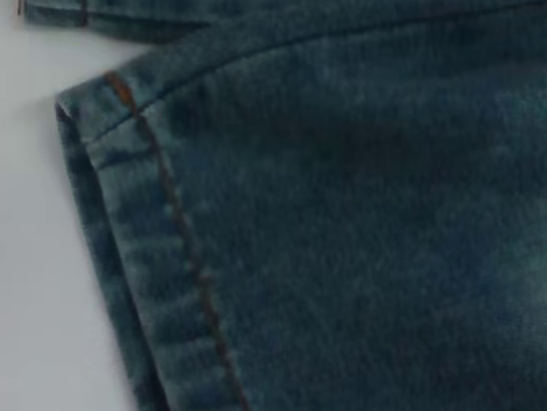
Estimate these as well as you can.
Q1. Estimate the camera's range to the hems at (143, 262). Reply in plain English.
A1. From the look of it, the hems at (143, 262) are 24.3 centimeters from the camera.

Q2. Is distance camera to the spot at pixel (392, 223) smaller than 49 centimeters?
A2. yes

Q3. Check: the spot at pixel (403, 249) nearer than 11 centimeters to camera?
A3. no

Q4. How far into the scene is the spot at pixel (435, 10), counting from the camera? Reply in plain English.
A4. The spot at pixel (435, 10) lies at roughly 24.3 centimeters from the camera.

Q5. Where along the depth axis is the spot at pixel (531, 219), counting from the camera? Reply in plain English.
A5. The spot at pixel (531, 219) has a depth from the camera of 24.6 centimeters.

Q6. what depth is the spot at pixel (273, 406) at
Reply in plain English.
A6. The camera sees the spot at pixel (273, 406) at a depth of 23.9 centimeters.

